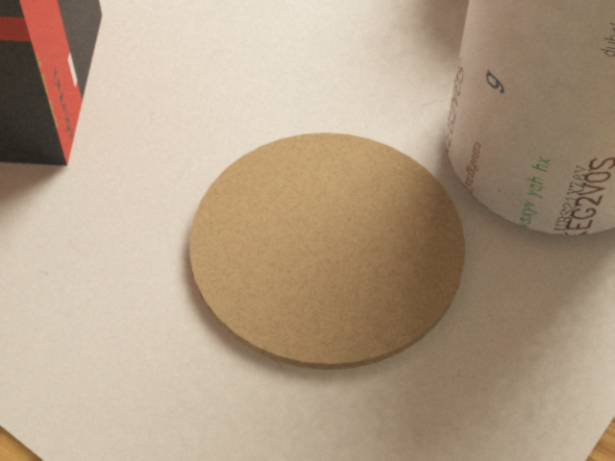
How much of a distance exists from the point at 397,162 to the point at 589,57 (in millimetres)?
95

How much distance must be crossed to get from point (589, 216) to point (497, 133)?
42 millimetres

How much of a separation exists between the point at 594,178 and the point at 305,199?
0.300ft

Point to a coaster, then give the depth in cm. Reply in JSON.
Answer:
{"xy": [327, 251], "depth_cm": 34.0}

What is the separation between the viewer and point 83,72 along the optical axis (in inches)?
14.78

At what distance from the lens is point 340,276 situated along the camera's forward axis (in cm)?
33.5

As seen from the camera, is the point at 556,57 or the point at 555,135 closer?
the point at 556,57

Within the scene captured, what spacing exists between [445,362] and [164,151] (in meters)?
0.119

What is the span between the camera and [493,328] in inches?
12.97

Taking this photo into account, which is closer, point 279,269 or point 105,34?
point 279,269

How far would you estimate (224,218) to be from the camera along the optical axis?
0.346m

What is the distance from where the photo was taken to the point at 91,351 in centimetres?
32.4

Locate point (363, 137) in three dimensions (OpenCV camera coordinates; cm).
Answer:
(1.9, -3.1, 36.5)

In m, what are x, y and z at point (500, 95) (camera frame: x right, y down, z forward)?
(0.055, -0.039, 0.309)

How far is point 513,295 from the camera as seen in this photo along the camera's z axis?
0.336m

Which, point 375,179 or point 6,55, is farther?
point 375,179

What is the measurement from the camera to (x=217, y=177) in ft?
1.166

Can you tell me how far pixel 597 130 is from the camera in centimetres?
30.0
